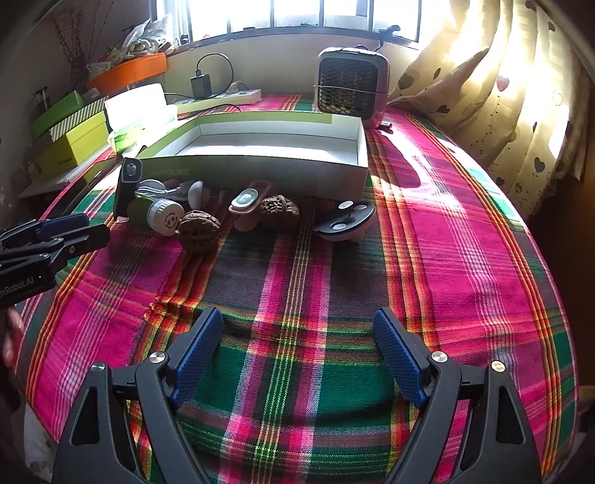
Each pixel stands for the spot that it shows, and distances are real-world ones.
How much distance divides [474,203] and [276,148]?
24.2cm

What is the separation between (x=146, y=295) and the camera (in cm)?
12.8

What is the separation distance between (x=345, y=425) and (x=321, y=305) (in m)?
0.067

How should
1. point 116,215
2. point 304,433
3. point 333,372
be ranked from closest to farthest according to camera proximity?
point 304,433 < point 333,372 < point 116,215

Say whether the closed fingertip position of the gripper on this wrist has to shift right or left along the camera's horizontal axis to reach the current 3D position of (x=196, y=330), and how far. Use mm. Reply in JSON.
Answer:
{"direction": "left", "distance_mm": 44}

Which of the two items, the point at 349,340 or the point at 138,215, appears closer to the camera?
the point at 349,340

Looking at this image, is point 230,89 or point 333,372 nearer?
point 333,372

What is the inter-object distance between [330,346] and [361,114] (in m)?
0.320

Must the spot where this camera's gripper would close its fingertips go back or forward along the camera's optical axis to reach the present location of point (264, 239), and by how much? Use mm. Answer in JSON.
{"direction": "forward", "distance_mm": 30}

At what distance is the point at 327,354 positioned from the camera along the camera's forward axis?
4.17 inches

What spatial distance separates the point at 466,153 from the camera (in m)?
0.301

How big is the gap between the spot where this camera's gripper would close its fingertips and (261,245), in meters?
0.054

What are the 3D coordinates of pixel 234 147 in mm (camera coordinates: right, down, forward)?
(-77, -130, 264)

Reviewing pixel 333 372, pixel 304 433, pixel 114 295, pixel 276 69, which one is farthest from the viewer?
pixel 276 69

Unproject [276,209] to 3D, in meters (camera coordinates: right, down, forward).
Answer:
(-0.012, -0.026, 0.147)

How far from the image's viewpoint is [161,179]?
20.8 cm

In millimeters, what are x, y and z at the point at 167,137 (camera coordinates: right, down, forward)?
(-164, -144, 236)

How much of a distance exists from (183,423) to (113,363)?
6.1cm

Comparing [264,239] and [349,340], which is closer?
[349,340]

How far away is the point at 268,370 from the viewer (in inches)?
3.97

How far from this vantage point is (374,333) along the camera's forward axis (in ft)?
0.361

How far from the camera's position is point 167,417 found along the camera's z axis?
0.043 meters

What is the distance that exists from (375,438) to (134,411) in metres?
0.124

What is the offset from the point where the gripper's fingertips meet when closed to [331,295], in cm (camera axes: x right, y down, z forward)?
(2.0, -1.0, 0.1)

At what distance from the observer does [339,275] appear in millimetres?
139

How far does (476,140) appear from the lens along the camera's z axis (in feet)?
1.571

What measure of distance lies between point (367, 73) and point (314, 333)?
0.335 m
